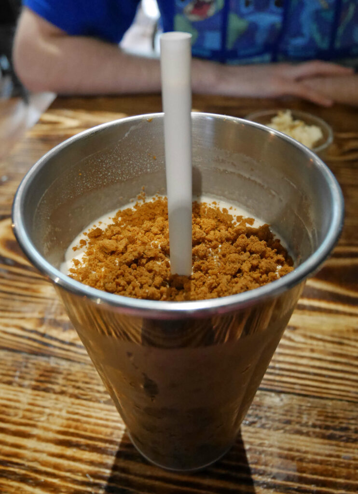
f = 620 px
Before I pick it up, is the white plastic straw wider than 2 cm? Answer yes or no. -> No.
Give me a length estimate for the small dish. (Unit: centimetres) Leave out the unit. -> 6.2
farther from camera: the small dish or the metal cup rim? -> small dish
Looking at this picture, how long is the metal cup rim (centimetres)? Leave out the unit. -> 10.1
